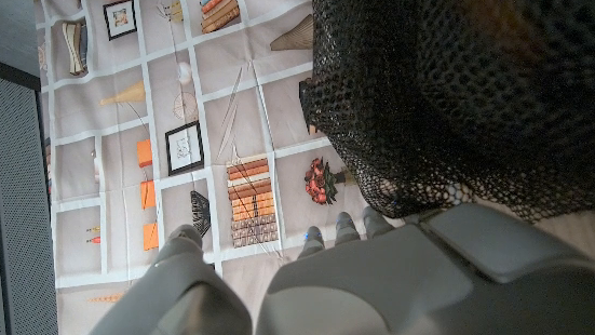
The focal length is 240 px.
Taking depth into account, the surface at 288,220 and the surface at 240,65 are 0.372 m apart.
Between the surface at 288,220 and the surface at 102,163, the lens is nearest to the surface at 288,220.
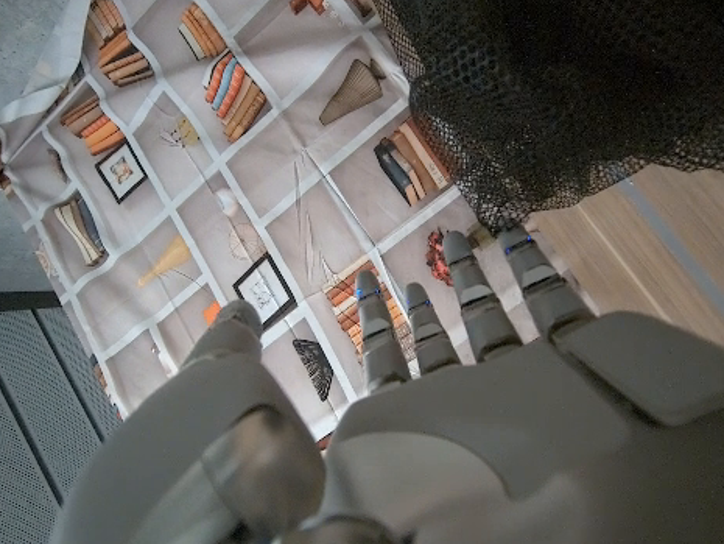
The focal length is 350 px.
Taking depth into account, the surface at 173,47 and the surface at 173,203 are 0.301 m apart.
Between the surface at 173,203 and the surface at 347,314, the lens is nearest to the surface at 347,314.
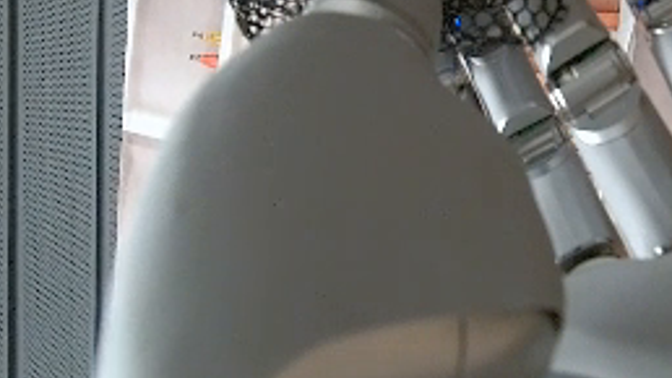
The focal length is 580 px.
Taking depth into account, the surface at 19,254 and the surface at 16,144 are 0.211 m apart.
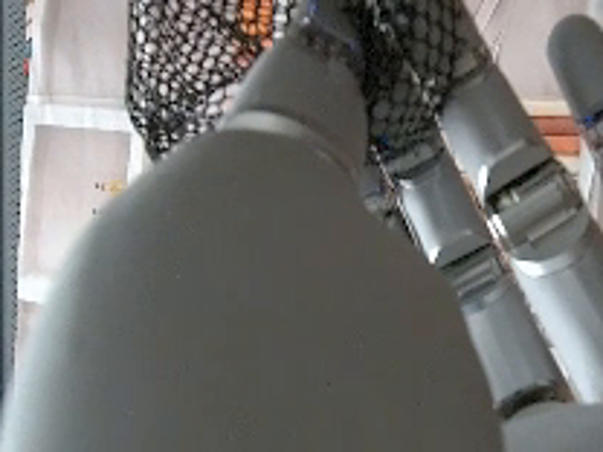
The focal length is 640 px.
Taking depth into account, the surface at 10,65 and the surface at 108,4 are 0.924 m apart.
